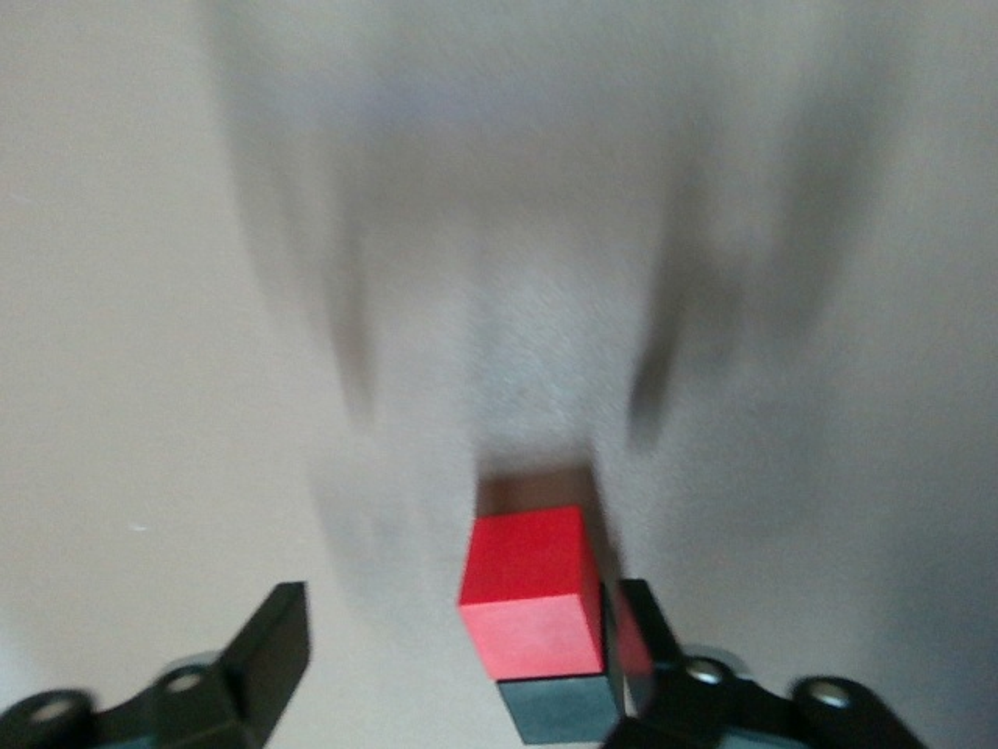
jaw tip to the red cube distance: 2.4 centimetres
